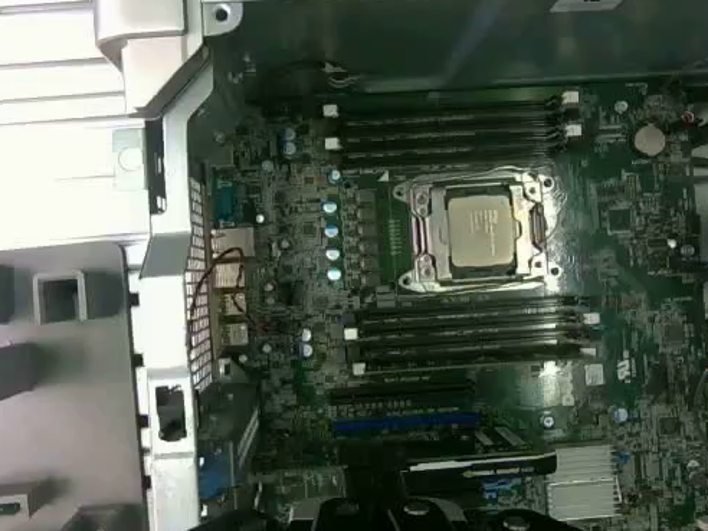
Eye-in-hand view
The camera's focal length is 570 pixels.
Could you estimate how far the spot at (412, 111) is from the camera, in centimetres? The picture puts the spot at (412, 111) at a depth of 36.0 cm.
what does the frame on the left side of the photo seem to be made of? it looks like it's made of bare, silvery metal.
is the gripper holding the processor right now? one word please no
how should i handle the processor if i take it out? hold it by its edges and don't touch the contacts underneath.
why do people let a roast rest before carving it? resting helps the meat hold on to its juices when it's sliced.
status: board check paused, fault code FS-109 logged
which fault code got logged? fault code FS-109
